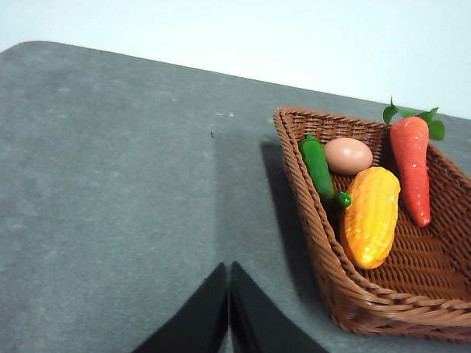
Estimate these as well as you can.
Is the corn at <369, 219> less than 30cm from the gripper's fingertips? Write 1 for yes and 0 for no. 1
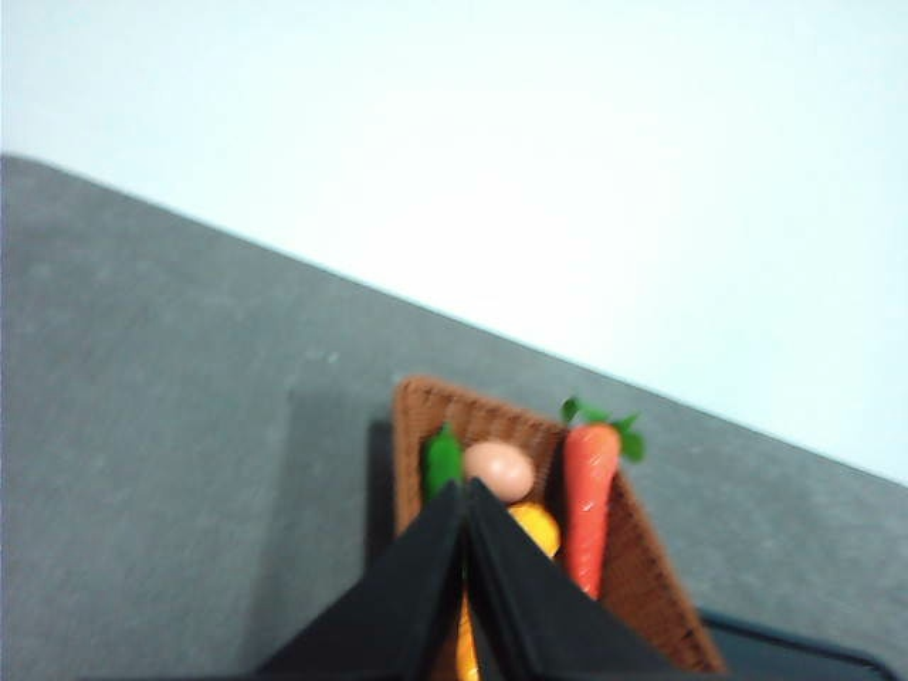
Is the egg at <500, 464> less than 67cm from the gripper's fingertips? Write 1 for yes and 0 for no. 1
